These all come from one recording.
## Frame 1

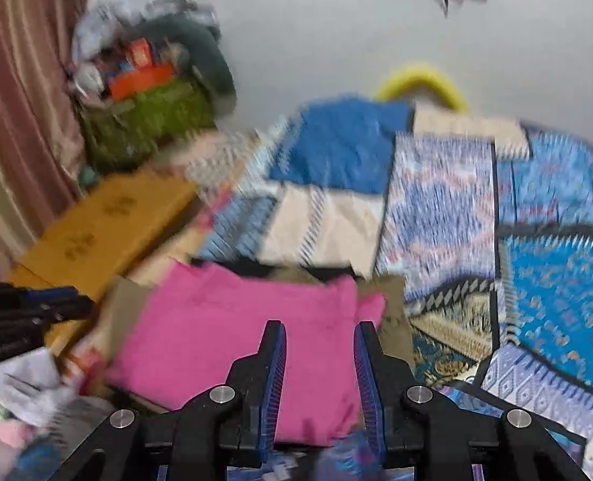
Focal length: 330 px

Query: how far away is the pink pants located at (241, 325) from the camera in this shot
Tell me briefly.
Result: It's roughly 0.313 m from the lens.
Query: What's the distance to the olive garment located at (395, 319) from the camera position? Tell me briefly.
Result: That's 0.291 m.
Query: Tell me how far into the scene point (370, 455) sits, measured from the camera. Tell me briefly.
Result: About 0.181 m.
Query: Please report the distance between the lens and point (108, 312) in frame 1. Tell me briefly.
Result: The camera is 0.482 m from point (108, 312) in frame 1.
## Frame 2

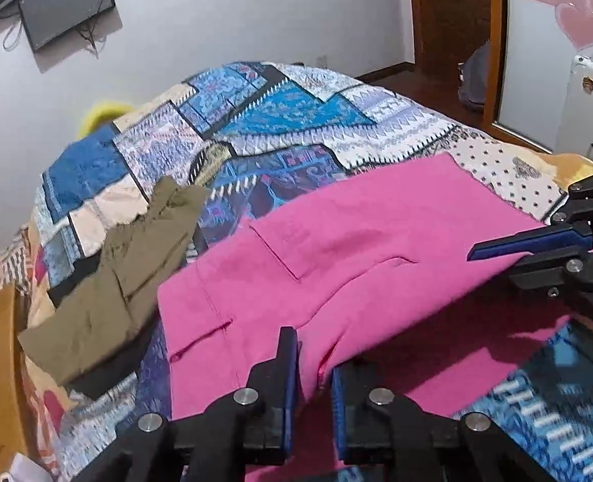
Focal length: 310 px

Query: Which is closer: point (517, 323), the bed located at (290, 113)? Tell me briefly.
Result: Closer: point (517, 323)
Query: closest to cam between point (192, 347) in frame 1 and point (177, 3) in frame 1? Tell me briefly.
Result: I'd say point (192, 347) in frame 1.
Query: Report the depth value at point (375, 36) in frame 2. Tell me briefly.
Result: I'd say 1.839 m.
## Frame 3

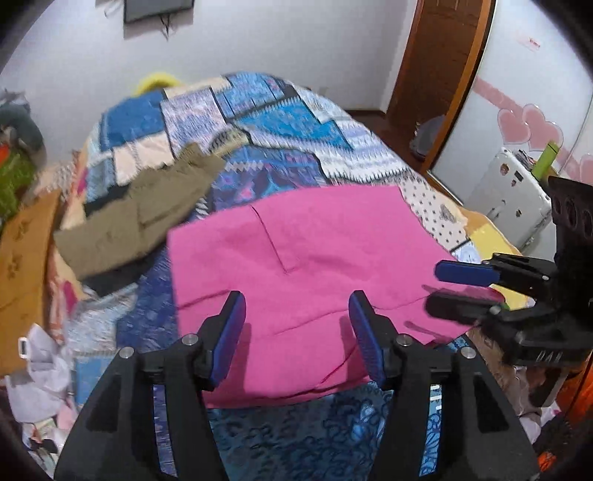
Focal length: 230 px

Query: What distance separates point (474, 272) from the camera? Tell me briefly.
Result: Depth: 0.144 m.
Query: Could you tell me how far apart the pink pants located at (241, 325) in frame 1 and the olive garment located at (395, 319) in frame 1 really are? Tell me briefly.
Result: 0.148 m
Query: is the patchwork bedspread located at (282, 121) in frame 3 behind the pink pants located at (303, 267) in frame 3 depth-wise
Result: Yes.
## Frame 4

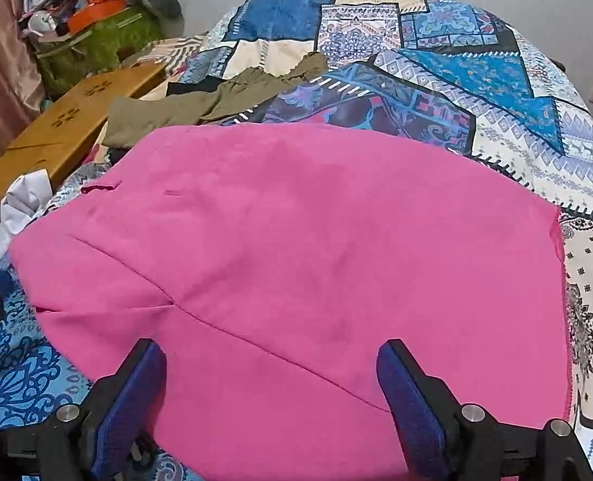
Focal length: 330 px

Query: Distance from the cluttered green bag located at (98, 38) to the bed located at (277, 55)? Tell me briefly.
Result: Estimated: 1.111 m.
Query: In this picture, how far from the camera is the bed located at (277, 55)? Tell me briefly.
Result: 0.591 m or so.
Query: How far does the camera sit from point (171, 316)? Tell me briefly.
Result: The depth is 0.118 m.
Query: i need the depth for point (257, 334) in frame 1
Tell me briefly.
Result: I'd say 0.301 m.
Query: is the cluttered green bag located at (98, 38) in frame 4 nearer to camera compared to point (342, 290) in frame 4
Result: No.
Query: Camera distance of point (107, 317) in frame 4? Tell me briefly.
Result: I'd estimate 0.114 m.
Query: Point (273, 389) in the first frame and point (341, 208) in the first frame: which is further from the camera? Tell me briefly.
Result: Point (341, 208) in the first frame lies farther out.
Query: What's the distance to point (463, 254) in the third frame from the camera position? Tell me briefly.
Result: The depth is 0.332 m.
